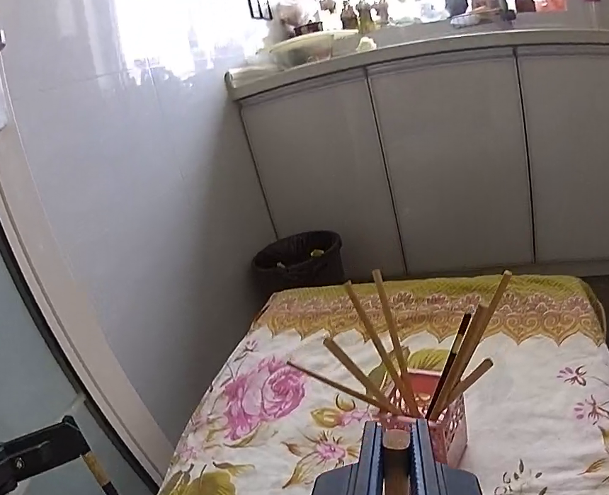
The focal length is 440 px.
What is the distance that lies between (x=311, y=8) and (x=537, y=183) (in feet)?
3.736

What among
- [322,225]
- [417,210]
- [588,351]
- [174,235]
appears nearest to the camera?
[588,351]

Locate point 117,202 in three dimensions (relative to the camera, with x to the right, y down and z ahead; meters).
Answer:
(-0.380, -0.102, 0.824)

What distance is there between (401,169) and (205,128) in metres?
0.552

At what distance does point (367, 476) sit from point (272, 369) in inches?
24.12

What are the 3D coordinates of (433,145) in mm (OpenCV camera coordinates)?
(340, -289, 1147)

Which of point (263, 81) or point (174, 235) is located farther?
point (263, 81)

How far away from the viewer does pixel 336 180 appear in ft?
4.225

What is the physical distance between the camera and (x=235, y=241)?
120.7 centimetres

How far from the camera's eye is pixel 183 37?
3.453 ft

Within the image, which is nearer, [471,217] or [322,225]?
[471,217]

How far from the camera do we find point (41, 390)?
0.497m

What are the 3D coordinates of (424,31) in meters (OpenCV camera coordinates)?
(0.408, -0.851, 1.495)

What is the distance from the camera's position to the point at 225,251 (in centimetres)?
115.8

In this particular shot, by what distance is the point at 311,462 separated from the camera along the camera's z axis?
485 mm

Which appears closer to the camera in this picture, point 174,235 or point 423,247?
point 174,235

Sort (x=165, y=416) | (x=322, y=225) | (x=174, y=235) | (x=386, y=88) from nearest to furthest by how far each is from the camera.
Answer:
1. (x=165, y=416)
2. (x=174, y=235)
3. (x=386, y=88)
4. (x=322, y=225)

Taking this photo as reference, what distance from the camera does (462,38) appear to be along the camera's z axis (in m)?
0.990

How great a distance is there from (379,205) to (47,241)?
0.945 metres

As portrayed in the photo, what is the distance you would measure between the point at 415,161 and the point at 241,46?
27.46 inches

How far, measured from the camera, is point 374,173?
123.9 cm

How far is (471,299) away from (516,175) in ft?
1.903

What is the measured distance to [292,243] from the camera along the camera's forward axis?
1.325 m
